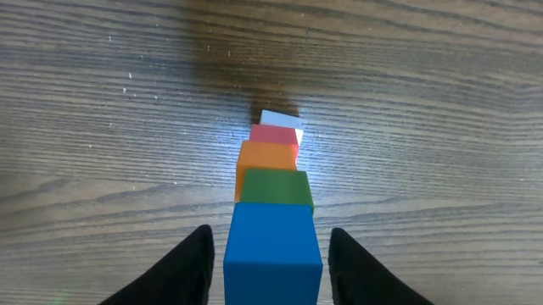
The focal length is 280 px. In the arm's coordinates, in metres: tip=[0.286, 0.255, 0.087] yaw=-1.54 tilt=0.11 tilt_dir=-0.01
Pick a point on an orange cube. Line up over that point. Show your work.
Orange cube: at (263, 155)
Where the gripper would land: (271, 240)
Offset right in the picture ≈ -0.004 m
Offset up in the picture ≈ 0.019 m
Picture right, in the arm's axes = (cos(yaw), sin(yaw)) = (cos(-1.54), sin(-1.54)) = (0.031, -1.000)
Picture up, in the arm's axes = (-sin(yaw), cos(yaw)) = (1.000, 0.031)
Move = offset right × picture right + offset up × picture up = -0.004 × (0.031, -1.000) + 0.019 × (1.000, 0.031) = (0.019, 0.005) m
Goal = tip + move = (0.286, 0.255) + (0.019, 0.005) = (0.305, 0.260) m
Distance to move = √(0.019² + 0.005²) = 0.01965 m
Already lined up (within 0.02 m)? 0.01965 < 0.02, so yes
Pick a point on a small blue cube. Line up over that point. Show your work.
Small blue cube: at (272, 266)
Where the gripper would land: (271, 240)
Offset right in the picture ≈ 0.000 m
Offset up in the picture ≈ 0.012 m (measured in the arm's xy plane; from this camera angle, the point appears below the landing spot)
Picture right, in the arm's axes = (cos(yaw), sin(yaw)) = (cos(-1.54), sin(-1.54)) = (0.031, -1.000)
Picture up, in the arm's axes = (-sin(yaw), cos(yaw)) = (1.000, 0.031)
Move = offset right × picture right + offset up × picture up = 0.000 × (0.031, -1.000) + 0.012 × (1.000, 0.031) = (0.012, 0.000) m
Goal = tip + move = (0.286, 0.255) + (0.012, 0.000) = (0.298, 0.255) m
Distance to move = √(0.012² + 0.000²) = 0.012 m
Already lined up (within 0.02 m)? 0.012 < 0.02, so yes
